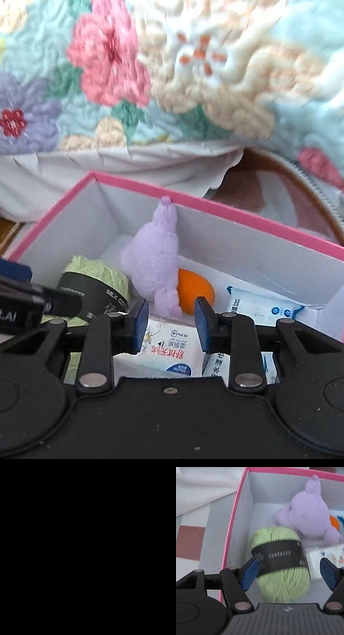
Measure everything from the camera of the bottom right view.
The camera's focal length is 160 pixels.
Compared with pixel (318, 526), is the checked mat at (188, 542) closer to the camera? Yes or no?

no

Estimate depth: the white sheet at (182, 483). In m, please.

approximately 0.247 m

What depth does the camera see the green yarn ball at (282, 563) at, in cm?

approximately 19.8 cm

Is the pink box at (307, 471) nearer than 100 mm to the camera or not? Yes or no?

no

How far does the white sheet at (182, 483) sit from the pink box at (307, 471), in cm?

approximately 22.4 cm

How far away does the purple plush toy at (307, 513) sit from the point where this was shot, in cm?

approximately 21.5 cm

